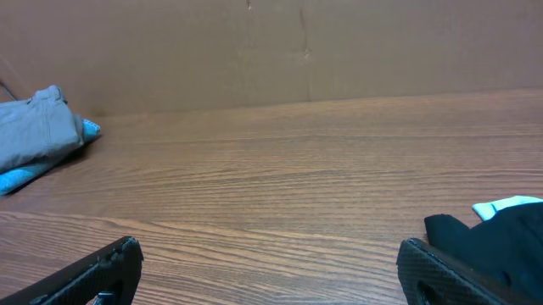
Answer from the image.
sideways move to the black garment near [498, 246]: 7.8 in right.
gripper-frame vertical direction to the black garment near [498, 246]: Down.
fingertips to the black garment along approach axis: 4.4 in.
